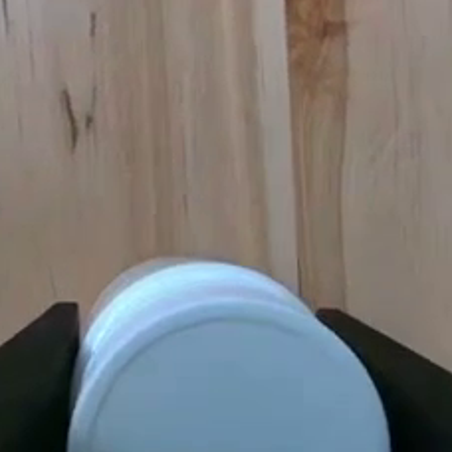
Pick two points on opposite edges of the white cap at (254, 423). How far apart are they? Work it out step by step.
Real size ≈ 3.4 cm
Edges: (72, 423), (385, 423)
Size in the image = 385 − 72 = 313 px
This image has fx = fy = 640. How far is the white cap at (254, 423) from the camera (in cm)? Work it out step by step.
Distance from the camera = focal length × real size ÷ size in the image = 640 × 3.4 ÷ 313 = 7.0 cm
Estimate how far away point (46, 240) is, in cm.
14.4
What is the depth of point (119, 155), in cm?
14.8
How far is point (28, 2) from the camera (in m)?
0.14
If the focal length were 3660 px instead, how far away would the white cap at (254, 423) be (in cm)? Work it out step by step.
Distance from the camera = focal length × real size ÷ size in the image = 3660 × 3.4 ÷ 313 = 39.8 cm
